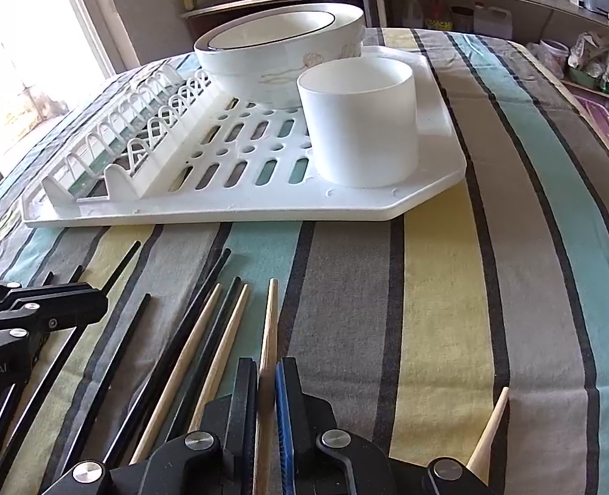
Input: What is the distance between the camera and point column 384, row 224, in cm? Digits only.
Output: 20.3
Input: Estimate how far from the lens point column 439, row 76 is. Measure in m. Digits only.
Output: 0.335
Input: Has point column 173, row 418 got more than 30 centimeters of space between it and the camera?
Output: No.
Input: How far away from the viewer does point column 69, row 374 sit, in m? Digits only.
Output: 0.161
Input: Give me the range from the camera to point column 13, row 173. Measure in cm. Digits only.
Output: 38.7
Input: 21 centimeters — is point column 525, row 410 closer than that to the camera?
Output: Yes.
